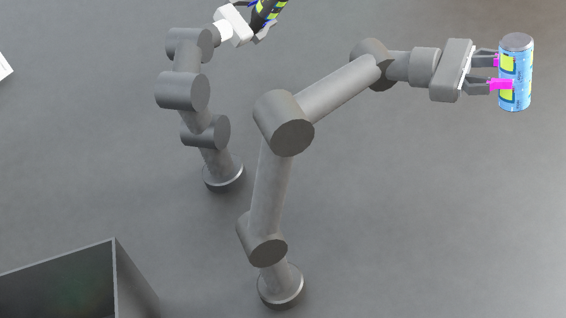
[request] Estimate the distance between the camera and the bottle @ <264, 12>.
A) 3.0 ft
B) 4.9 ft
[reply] B
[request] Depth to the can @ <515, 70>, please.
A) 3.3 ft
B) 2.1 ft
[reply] A
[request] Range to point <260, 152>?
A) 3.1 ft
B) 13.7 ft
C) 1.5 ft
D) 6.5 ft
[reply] A
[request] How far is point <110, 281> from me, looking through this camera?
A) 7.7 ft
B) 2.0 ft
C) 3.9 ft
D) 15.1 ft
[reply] C
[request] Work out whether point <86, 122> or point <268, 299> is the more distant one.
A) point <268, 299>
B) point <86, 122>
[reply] B
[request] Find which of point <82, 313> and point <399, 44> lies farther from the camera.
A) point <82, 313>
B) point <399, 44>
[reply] B
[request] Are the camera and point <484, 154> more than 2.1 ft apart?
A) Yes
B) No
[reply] A
